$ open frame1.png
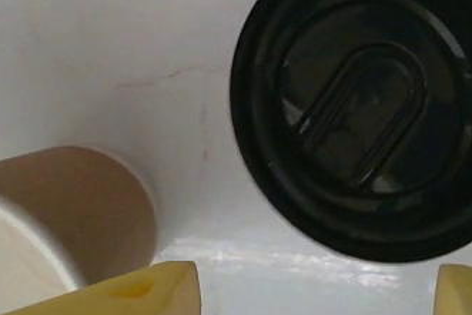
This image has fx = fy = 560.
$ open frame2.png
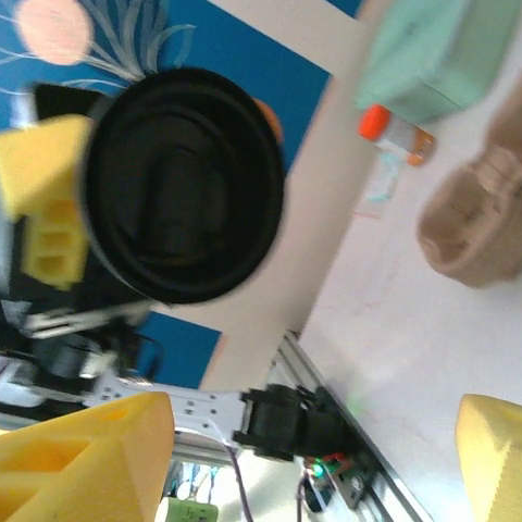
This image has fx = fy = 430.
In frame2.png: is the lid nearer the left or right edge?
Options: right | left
left
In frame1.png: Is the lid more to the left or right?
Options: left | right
right
